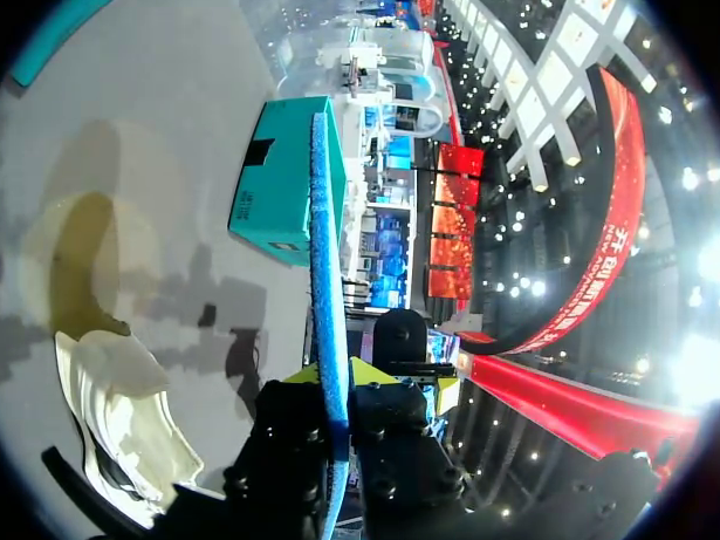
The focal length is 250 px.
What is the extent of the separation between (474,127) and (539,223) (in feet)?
13.323

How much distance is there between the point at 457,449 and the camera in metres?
5.511

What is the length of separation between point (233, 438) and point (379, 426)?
1.694 ft

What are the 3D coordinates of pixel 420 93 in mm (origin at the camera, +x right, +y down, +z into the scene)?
(1538, -4370, 4871)

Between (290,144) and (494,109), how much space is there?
7.951 m

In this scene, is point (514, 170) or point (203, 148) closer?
point (203, 148)

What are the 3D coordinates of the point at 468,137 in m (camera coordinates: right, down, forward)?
(3.493, -4.198, 6.543)

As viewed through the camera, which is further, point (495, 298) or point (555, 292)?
point (495, 298)

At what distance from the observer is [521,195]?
501.1 cm

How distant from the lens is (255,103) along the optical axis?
0.378 m

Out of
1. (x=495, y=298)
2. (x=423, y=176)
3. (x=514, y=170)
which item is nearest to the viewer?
(x=514, y=170)

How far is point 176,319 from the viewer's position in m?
0.261

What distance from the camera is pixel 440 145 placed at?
20.817ft

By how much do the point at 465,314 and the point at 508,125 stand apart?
5.339 m

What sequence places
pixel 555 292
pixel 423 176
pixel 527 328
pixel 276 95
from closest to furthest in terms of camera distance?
pixel 276 95 < pixel 555 292 < pixel 527 328 < pixel 423 176

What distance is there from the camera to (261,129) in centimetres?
40.1

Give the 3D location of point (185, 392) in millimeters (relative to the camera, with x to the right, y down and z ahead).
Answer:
(-255, 182, 264)

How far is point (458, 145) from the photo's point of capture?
20.645 feet

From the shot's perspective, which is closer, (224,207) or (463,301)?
(224,207)

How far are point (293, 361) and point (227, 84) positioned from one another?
0.829m

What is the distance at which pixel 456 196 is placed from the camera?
643.1cm

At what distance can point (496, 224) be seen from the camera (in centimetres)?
613.8

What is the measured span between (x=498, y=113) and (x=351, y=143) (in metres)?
4.787
